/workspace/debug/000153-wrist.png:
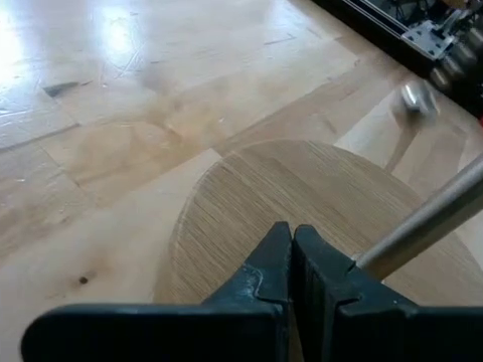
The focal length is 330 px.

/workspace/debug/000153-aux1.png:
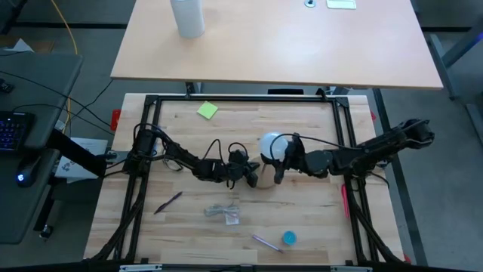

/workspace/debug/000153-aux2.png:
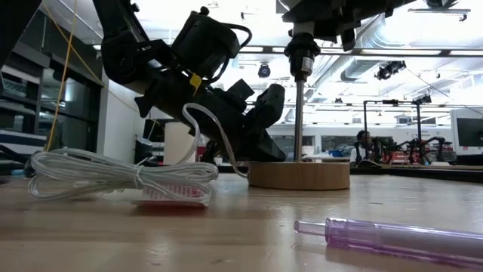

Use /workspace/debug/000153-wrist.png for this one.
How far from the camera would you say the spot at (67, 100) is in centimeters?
The spot at (67, 100) is at a depth of 12.2 cm.
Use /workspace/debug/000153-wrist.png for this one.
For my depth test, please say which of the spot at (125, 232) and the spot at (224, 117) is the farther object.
Between the spot at (224, 117) and the spot at (125, 232), the one that lies farther from the camera is the spot at (224, 117).
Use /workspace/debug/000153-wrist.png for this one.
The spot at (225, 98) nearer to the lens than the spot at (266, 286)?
no
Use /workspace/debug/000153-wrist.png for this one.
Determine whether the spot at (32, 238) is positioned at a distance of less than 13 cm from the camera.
yes
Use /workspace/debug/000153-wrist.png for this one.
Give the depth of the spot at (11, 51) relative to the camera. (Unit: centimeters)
Along the camera's viewing axis, the spot at (11, 51) is 12.8 cm out.
